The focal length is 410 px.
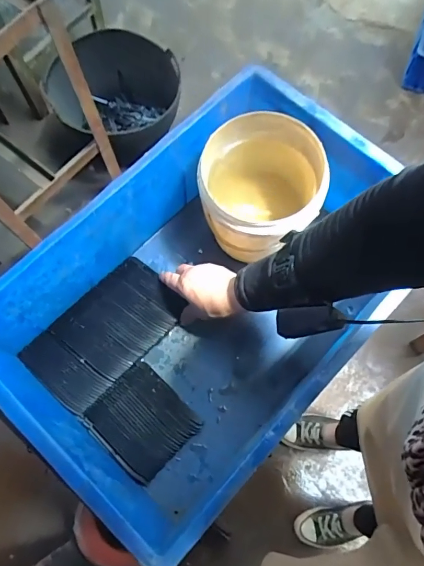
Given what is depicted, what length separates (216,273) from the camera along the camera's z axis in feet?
1.809

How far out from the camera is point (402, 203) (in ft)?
0.999

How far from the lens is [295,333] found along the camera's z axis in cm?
42.7

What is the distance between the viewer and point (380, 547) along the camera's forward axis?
559 millimetres

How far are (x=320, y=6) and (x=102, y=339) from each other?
1647 mm

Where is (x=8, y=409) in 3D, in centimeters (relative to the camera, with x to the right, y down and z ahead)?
(-21.2, 13.3, 41.8)

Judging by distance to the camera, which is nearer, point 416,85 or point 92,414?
point 92,414

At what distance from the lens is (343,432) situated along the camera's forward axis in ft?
3.377

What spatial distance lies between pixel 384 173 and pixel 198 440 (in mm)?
419

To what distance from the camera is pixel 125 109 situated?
57.50 inches

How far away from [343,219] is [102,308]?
375 millimetres

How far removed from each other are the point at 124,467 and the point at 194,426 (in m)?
0.104

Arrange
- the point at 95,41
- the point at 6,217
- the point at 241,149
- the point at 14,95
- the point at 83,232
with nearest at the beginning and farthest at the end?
the point at 83,232
the point at 241,149
the point at 6,217
the point at 95,41
the point at 14,95

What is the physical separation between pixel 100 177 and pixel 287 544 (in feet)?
4.199

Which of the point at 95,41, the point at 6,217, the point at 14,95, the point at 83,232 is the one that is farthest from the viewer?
the point at 14,95

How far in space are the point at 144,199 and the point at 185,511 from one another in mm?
412

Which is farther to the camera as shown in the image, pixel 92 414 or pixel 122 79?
pixel 122 79

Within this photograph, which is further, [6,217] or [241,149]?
[6,217]

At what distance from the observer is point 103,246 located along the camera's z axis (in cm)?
55.1

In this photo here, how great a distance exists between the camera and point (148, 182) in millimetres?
545

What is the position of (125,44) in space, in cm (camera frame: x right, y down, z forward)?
(-26.6, -72.9, 136.8)

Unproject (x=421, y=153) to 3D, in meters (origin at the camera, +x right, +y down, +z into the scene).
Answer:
(0.750, -0.457, 1.504)

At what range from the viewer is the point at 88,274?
55.7 centimetres
